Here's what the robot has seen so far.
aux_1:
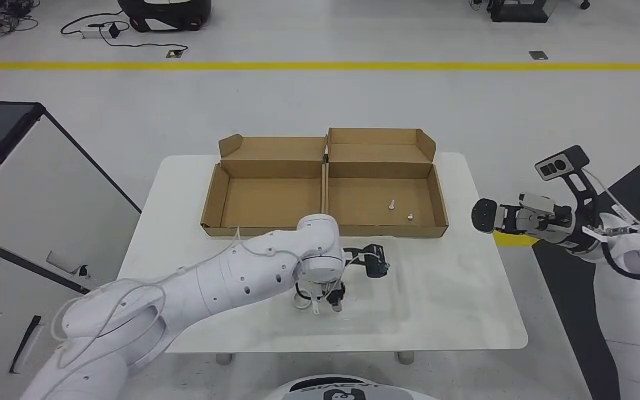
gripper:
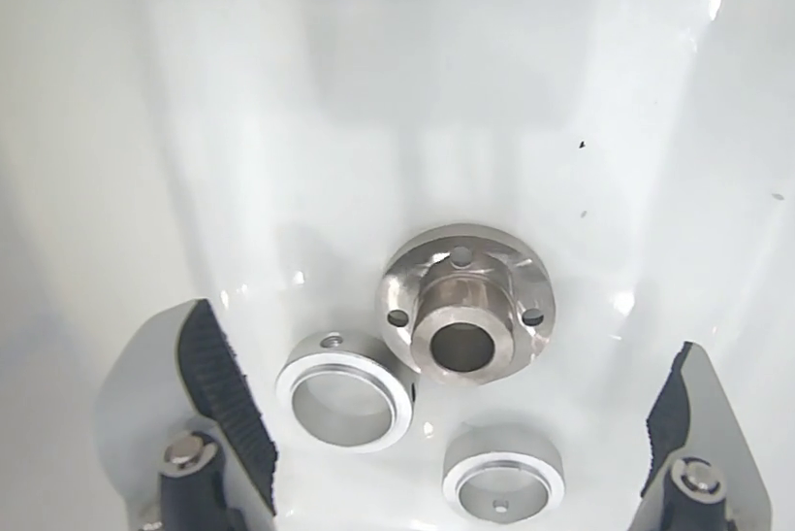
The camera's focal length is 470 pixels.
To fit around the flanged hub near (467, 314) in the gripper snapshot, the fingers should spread 54 mm.
